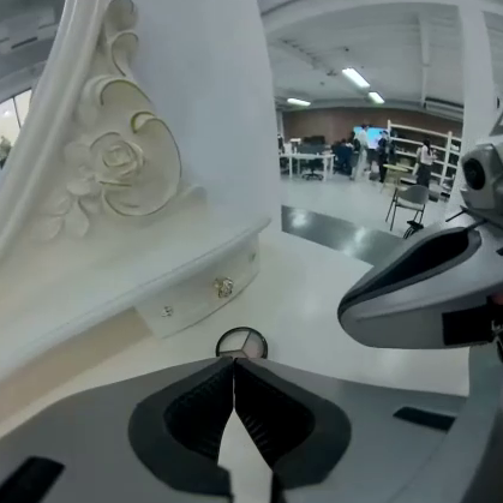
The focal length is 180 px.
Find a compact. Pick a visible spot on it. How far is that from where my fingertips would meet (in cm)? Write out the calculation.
Where the fingertips would meet: pixel (245, 351), depth ≈ 11.0 cm
Compact: pixel (240, 345), depth ≈ 17.5 cm
Forward = object depth − fingertip depth = 17.5 − 11.0 = 6.5 cm
Right of the fingertips ≈ 0.0 cm
Down from the fingertips ≈ 2.5 cm
Total distance = √(forward² + right² + down²) = √(6.5² + 0.0² + 2.5²) = 7.0 cm
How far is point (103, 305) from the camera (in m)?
0.124
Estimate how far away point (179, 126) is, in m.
0.235
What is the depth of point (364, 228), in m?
2.065
